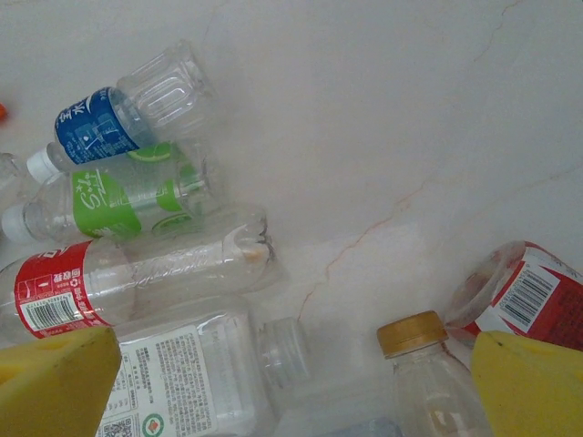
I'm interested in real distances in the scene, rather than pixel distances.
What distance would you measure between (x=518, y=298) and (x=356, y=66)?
0.23m

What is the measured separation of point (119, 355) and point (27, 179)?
29.4 cm

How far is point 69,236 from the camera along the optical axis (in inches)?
9.77

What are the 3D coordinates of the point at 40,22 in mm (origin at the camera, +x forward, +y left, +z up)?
(376, 264, 208)

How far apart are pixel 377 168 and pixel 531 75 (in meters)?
0.16

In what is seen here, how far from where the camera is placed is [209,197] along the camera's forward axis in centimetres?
24.8

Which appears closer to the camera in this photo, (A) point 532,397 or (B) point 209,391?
(A) point 532,397

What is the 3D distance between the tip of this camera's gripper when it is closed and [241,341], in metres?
0.13

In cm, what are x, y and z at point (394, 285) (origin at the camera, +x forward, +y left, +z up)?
(25.8, -7.6, -4.8)

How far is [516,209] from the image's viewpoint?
0.27 meters

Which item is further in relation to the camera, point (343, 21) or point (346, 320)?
point (343, 21)

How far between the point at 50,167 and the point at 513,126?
368 mm

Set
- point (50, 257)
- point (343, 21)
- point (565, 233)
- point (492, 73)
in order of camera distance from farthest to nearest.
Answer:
point (343, 21) → point (492, 73) → point (565, 233) → point (50, 257)

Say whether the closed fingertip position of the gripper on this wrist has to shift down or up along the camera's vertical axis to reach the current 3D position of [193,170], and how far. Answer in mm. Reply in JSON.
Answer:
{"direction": "up", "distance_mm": 66}

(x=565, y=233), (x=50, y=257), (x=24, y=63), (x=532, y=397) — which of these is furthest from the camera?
(x=24, y=63)

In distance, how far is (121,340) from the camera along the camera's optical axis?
219 millimetres

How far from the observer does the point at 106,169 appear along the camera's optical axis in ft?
0.81

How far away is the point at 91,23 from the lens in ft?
1.21

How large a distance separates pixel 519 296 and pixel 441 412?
0.08 meters

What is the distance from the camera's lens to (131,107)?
25.8 centimetres

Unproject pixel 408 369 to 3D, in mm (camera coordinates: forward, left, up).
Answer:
(213, -71, -90)

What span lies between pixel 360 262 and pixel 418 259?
42mm

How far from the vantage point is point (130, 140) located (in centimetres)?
26.2

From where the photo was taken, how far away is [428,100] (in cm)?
30.0

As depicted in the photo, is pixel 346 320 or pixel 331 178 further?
pixel 331 178

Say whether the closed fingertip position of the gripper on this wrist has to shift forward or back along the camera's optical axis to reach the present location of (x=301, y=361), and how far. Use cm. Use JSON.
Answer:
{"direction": "forward", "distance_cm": 11.8}

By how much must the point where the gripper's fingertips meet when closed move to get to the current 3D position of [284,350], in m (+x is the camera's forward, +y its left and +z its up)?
(0.119, 0.004, -0.045)
